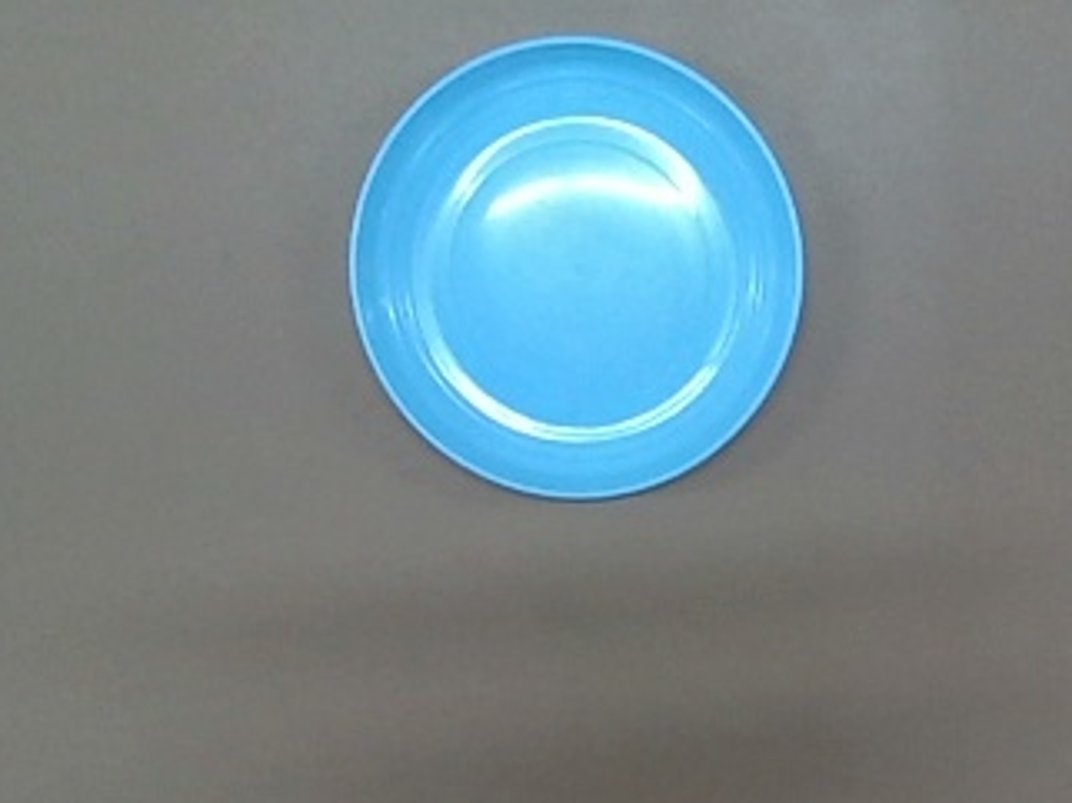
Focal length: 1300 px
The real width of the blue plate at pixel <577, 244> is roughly 19.7 cm.
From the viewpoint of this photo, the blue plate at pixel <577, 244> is 58.1 cm away.
